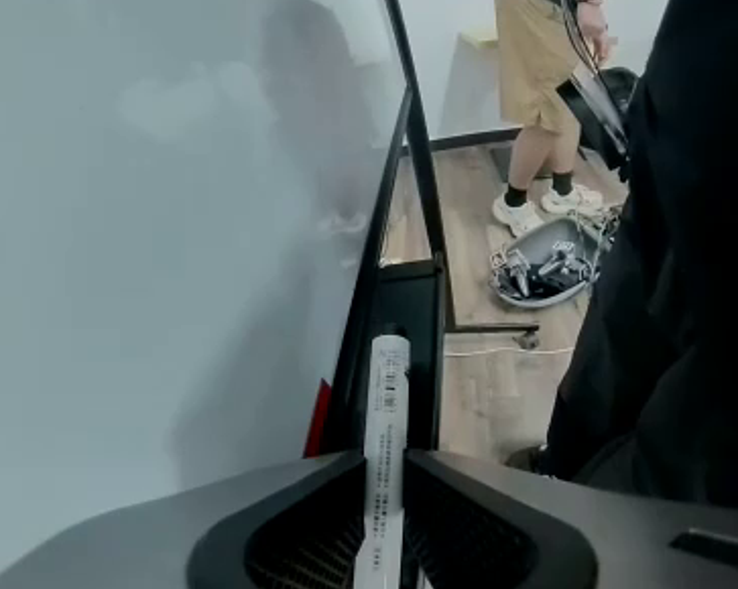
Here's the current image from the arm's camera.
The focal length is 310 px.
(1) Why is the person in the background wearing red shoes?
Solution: The shoes are white, not red.
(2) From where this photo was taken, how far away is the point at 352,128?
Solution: 19.7 centimetres
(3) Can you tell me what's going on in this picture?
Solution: A gripper's two dark jaws are around a white cylindrical object with printed text, beside a glossy whiteboard-like panel, with two people and a grey basin of items on a wood-look floor nearby.
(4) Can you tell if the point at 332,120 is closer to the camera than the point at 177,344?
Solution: nope
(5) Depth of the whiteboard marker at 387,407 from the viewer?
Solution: 11.2 centimetres
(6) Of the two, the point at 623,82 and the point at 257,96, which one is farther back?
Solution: the point at 623,82
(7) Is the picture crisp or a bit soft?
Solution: A bit soft and blurry.
